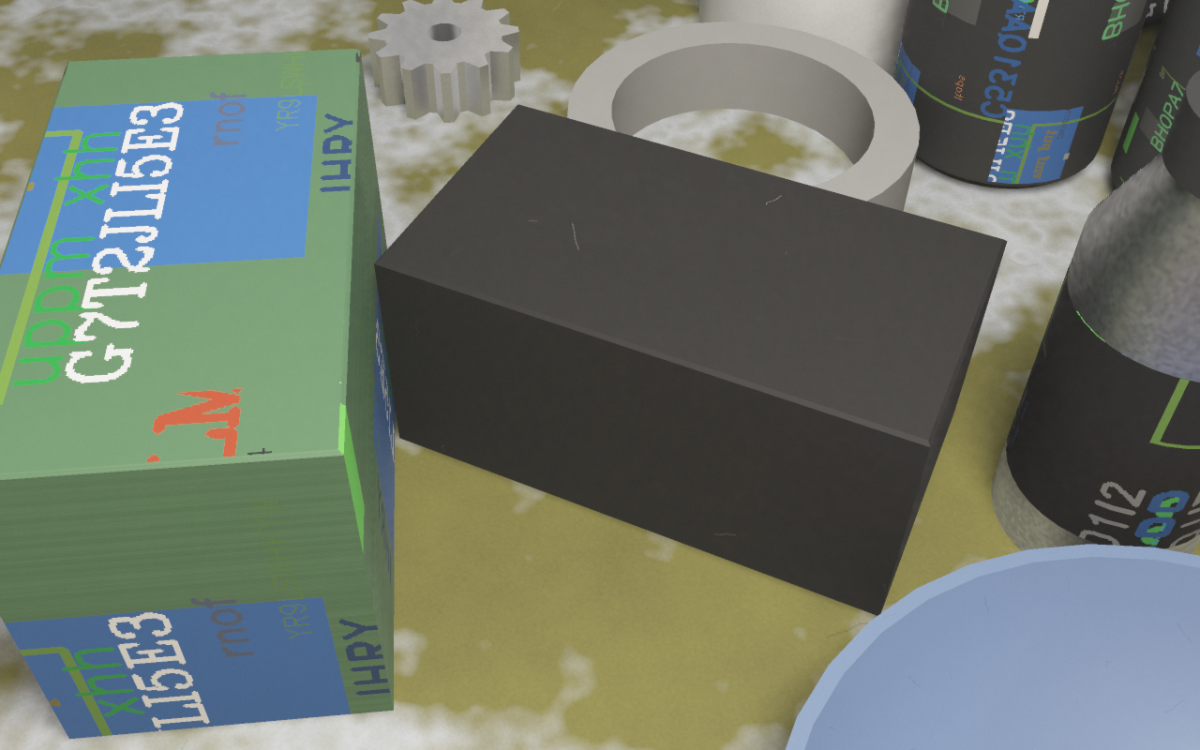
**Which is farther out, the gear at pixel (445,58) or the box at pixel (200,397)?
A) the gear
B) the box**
A

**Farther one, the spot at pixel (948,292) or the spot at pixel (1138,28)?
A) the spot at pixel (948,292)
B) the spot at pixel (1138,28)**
B

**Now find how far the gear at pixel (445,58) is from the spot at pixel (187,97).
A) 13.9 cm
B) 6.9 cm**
A

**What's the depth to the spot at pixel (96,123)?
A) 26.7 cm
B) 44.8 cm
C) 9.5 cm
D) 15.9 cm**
A

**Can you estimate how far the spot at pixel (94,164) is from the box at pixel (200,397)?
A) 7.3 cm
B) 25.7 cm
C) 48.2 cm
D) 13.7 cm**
A

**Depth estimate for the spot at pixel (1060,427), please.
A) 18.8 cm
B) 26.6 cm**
B

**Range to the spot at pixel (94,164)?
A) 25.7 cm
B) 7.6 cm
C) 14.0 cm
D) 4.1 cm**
A

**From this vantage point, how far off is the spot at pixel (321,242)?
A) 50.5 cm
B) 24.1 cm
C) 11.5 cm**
B

